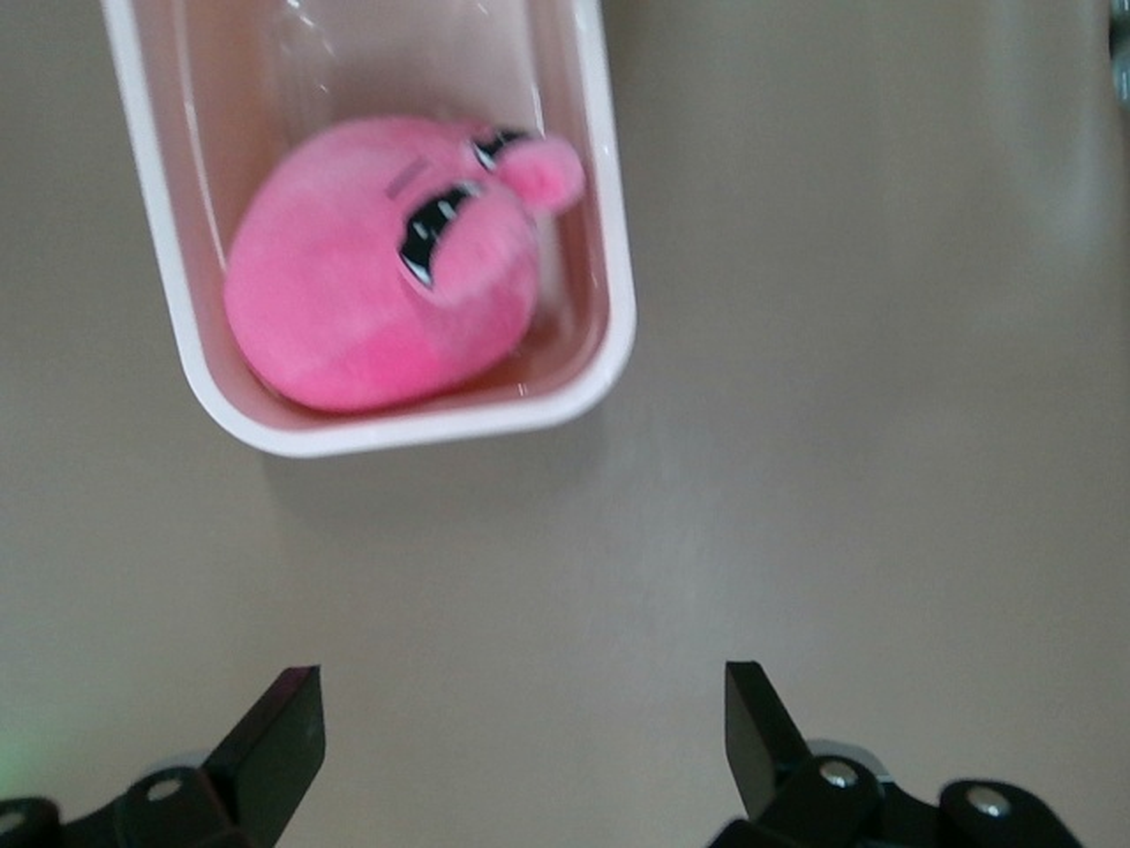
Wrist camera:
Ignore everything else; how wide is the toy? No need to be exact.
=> I'd estimate 16 cm.
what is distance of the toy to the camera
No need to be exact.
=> 34 cm from the camera.
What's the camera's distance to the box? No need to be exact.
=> Roughly 41 cm from the viewpoint.
